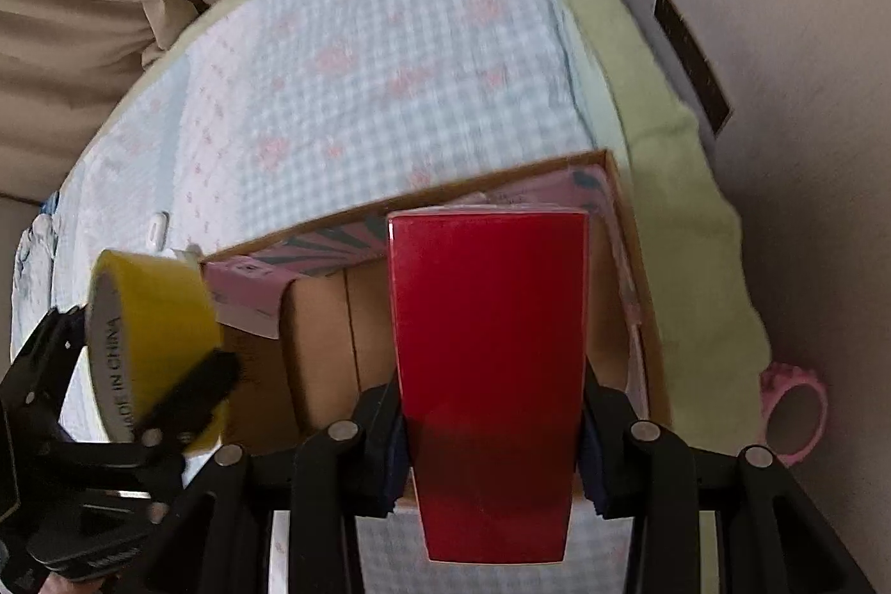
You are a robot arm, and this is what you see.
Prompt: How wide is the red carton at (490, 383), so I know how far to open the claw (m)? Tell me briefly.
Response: I'd say 0.041 m.

